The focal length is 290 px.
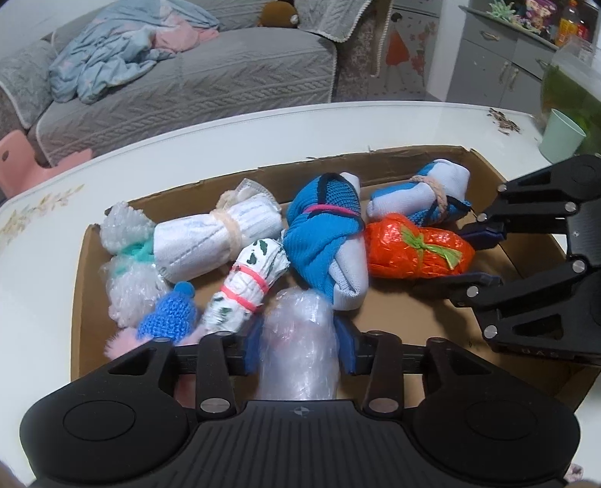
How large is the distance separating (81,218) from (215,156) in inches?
6.35

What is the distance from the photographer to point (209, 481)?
0.034 meters

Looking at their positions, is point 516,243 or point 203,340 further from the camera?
point 516,243

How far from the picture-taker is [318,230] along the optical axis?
0.160 m

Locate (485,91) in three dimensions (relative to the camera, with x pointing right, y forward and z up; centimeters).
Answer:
(89.3, 102.9, 75.7)

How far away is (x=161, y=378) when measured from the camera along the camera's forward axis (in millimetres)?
68

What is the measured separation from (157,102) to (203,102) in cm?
16.1

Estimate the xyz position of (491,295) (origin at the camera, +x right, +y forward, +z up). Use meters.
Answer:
(0.098, 0.121, -0.025)

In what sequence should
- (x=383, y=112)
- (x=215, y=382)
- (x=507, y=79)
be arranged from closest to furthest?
(x=215, y=382) < (x=383, y=112) < (x=507, y=79)

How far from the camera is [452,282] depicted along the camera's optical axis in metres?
0.149

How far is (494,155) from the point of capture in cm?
31.7

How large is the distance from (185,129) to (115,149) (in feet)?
2.453

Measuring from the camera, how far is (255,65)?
83.7cm

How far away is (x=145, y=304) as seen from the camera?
14.2 centimetres

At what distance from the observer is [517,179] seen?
0.146m

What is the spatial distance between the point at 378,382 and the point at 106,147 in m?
1.096

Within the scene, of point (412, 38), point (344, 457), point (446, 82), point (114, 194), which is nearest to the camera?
point (344, 457)

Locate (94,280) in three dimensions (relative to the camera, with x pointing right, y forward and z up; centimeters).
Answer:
(-12.7, 14.2, -2.1)

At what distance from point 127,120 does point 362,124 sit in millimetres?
852

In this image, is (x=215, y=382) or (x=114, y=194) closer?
(x=215, y=382)

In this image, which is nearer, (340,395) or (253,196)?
(340,395)

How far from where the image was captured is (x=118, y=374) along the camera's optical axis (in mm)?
69

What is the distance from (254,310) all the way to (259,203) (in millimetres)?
71
